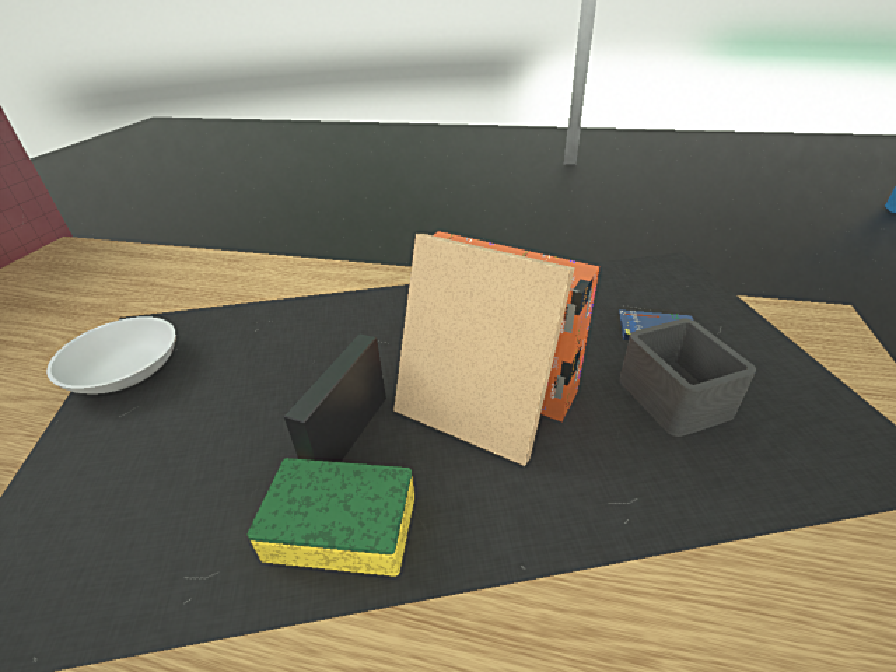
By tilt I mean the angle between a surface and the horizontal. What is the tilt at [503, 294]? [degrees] 69 deg
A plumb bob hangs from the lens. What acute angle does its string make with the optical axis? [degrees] 53 deg
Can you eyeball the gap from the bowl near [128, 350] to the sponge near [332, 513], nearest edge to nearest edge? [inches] 7.1 in
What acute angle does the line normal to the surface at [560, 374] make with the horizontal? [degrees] 1 deg
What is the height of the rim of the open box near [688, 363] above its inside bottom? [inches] 1.7 in
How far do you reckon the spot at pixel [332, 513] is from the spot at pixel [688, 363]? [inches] 12.2 in
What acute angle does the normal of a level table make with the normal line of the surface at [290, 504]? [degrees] 0 deg
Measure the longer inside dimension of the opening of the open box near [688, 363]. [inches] 2.5 in
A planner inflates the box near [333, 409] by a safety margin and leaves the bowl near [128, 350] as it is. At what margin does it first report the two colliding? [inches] 7.1 in
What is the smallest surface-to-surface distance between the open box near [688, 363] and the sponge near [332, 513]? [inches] 7.7 in
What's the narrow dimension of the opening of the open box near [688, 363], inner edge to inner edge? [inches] 2.0 in
